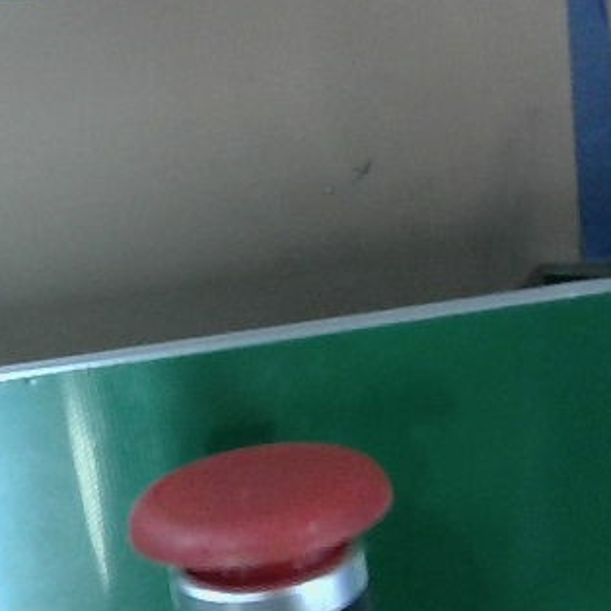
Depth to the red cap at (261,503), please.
0.143 m
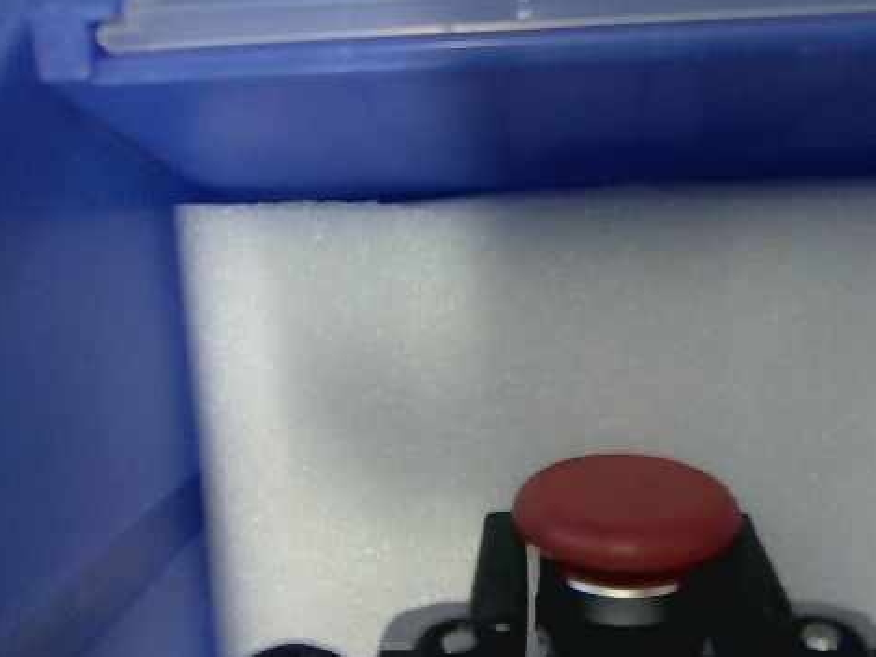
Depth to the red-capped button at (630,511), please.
0.130 m
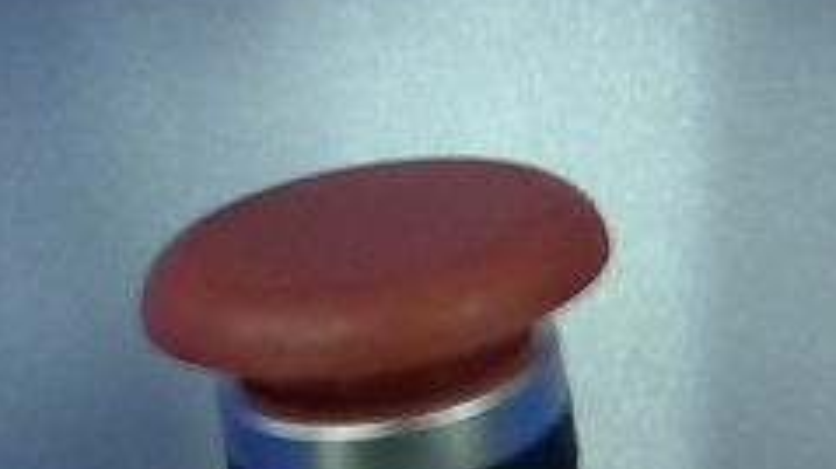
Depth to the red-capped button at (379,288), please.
0.139 m
